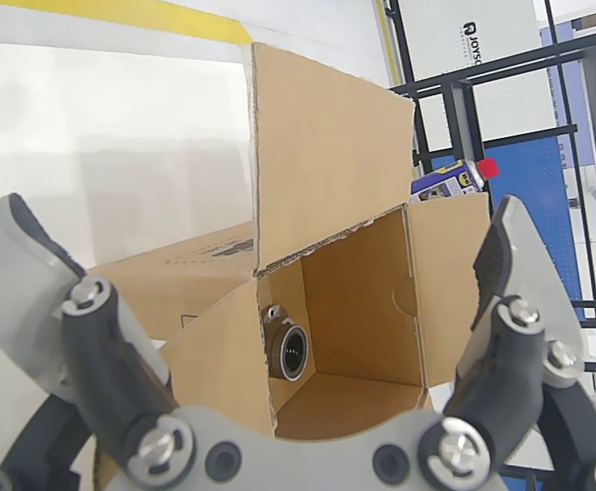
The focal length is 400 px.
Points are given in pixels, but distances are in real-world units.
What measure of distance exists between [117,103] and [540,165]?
3011 millimetres

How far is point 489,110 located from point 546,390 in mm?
3104

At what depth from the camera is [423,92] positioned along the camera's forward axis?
99.5 centimetres

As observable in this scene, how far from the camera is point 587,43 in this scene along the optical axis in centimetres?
73.1

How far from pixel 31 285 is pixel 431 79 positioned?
1028 millimetres

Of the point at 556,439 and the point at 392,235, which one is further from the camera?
the point at 392,235

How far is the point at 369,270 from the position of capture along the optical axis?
1.641 feet

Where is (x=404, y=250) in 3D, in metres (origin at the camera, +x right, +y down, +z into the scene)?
(0.127, 0.005, 0.471)

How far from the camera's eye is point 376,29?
2596 mm

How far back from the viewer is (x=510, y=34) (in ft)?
7.928

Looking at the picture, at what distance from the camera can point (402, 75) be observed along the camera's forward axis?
2.889 meters

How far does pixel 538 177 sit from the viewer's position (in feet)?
8.782

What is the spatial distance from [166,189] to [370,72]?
2.401m

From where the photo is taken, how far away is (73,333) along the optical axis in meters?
0.080

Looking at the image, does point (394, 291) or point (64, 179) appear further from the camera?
point (394, 291)

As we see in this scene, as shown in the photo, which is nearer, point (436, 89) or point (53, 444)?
point (53, 444)

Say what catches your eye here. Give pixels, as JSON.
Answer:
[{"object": "bearing-like cylinder", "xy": [286, 349]}]

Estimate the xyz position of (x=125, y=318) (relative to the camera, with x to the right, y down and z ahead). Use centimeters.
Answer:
(-3.7, 1.6, 8.8)
